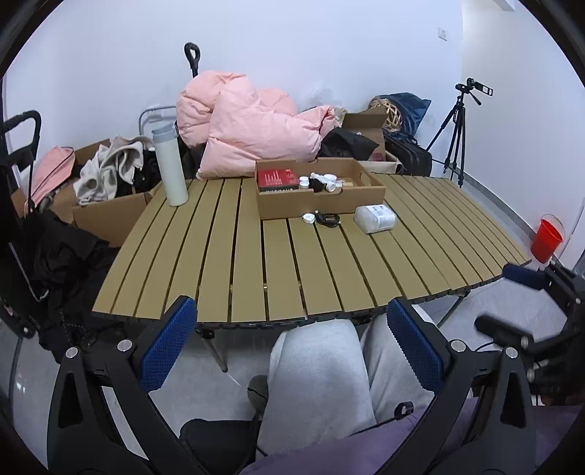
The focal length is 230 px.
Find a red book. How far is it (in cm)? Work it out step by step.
Location: (276, 178)
Edges: (257, 180), (298, 179)
Apparent size = √((298 − 257)² + (180 − 179)²) = 41 px
Real size ≈ 11.1 cm
Distance = focal length × real size / apparent size = 230 × 11.1 / 41 = 62.3 cm
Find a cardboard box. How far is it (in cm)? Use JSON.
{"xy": [322, 199], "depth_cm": 49.8}
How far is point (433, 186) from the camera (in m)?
0.712
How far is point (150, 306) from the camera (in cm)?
31.4
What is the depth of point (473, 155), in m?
1.707
